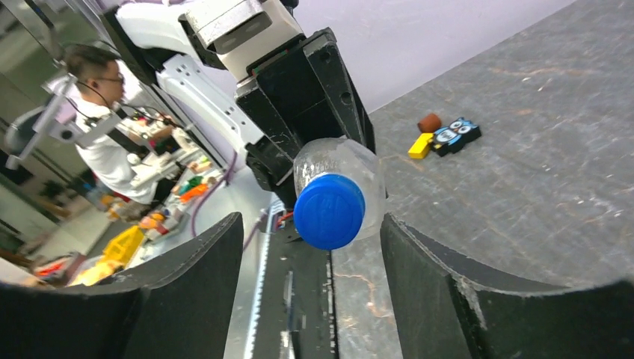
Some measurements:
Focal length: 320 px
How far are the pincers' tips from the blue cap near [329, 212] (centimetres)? The gap from the gripper tips to the blue cap near [329, 212] is around 1.8 cm.
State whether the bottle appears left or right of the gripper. To center on the bottle, the arm must translate right.
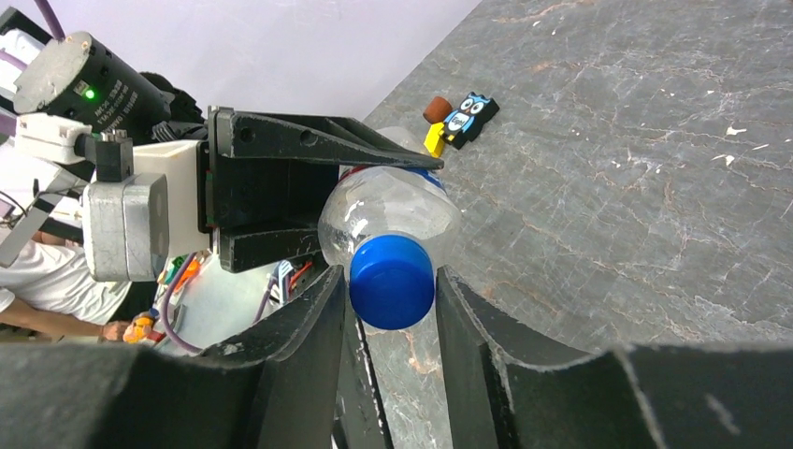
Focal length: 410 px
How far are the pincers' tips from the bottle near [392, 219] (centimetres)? The gap from the gripper tips to the bottle near [392, 219] is around 3.5 cm.
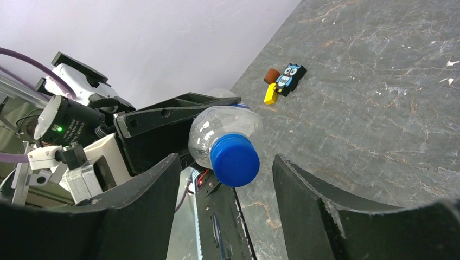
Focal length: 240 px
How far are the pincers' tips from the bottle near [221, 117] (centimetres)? The gap from the gripper tips to the bottle near [221, 117] is around 4.7 cm.
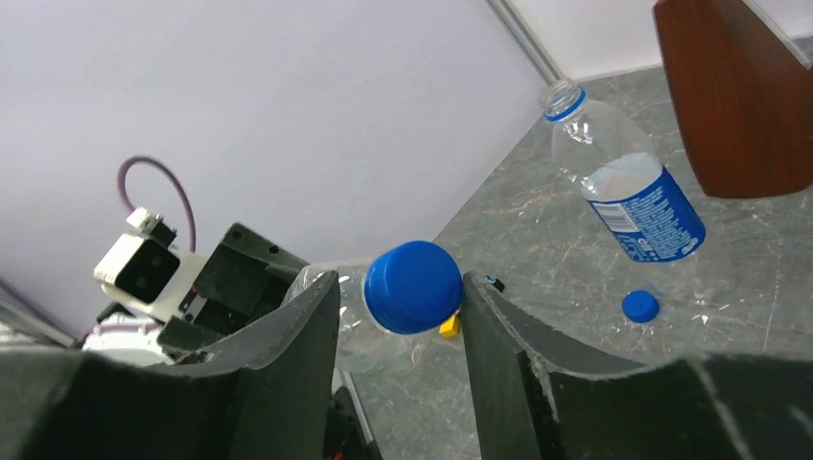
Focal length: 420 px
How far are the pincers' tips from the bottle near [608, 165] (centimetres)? The gap from the gripper tips to the bottle near [608, 165] is around 21.4 cm.
